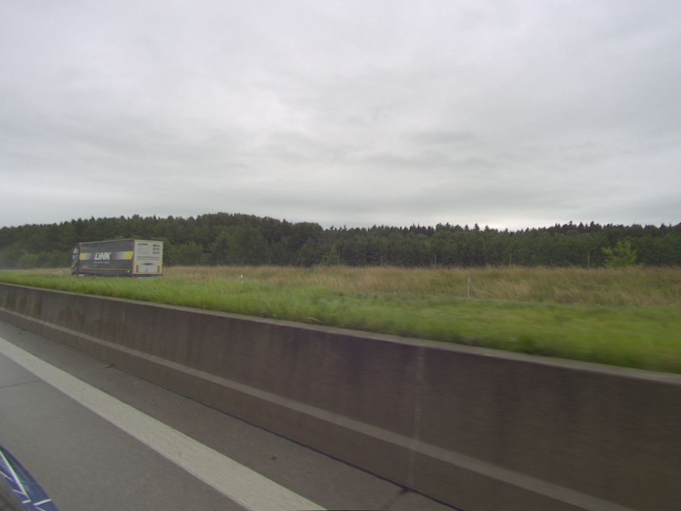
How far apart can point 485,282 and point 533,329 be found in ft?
85.5

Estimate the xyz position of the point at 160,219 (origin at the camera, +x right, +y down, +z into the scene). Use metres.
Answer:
(-14.85, -2.90, 35.17)

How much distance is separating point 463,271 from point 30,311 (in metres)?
26.3

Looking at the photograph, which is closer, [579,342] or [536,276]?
[579,342]

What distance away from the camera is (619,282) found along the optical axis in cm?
2267

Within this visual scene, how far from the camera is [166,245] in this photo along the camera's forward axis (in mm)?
35894

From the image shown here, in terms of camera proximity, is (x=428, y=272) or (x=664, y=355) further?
(x=428, y=272)

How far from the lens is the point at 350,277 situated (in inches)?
1429

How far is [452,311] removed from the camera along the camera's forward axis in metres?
4.84

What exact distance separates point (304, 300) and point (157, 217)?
32.4 metres

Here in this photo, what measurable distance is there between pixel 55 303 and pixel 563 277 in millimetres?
25785

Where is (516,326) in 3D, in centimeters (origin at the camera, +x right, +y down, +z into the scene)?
(146, 57, 349)

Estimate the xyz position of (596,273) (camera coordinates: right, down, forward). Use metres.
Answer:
(15.27, 1.04, 25.21)

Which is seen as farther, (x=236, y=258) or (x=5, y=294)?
(x=236, y=258)

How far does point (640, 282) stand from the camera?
22491 millimetres

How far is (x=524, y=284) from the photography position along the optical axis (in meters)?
24.9

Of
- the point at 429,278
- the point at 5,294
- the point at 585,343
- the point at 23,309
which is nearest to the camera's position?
the point at 585,343

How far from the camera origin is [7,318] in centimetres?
1043

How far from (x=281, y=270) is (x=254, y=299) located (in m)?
37.9

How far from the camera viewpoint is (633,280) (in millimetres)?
22968

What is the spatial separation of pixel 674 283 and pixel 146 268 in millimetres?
35317

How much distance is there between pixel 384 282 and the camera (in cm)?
3162

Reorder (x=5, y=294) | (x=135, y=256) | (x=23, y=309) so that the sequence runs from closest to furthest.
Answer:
(x=23, y=309) < (x=5, y=294) < (x=135, y=256)
